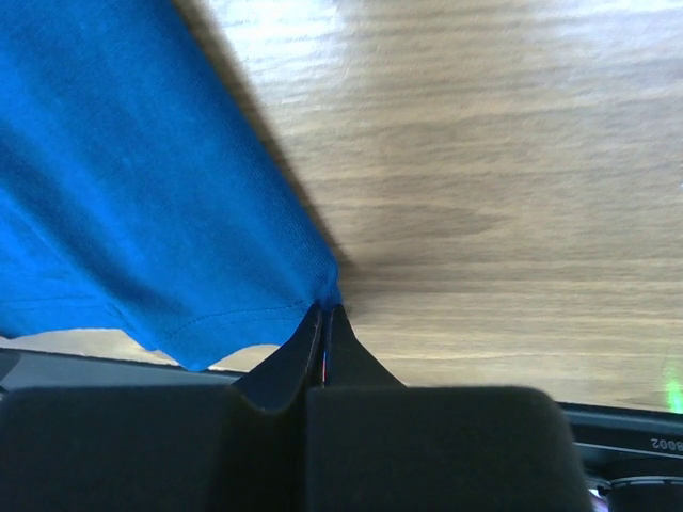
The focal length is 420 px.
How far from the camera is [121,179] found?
0.399ft

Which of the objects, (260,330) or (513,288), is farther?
(260,330)

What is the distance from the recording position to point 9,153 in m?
0.121

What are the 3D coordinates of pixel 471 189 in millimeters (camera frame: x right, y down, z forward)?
(32, -17, 105)

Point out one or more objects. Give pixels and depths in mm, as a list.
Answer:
- hem (256,320): 168 mm

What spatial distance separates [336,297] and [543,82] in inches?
3.52

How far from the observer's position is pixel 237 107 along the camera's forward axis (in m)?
0.100

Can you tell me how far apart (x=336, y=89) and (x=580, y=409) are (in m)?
0.179

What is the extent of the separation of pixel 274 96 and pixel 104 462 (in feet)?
0.276

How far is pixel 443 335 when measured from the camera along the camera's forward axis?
160 millimetres

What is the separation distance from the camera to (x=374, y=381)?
82mm

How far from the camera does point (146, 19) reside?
0.280 feet

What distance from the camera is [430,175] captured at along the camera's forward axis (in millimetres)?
104

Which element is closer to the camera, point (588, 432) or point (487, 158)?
point (487, 158)

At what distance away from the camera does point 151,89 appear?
0.097 m

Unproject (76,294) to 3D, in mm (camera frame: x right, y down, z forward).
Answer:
(-120, 16, 186)

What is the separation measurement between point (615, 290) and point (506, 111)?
7.0cm

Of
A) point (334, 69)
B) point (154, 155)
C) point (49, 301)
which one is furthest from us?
point (49, 301)
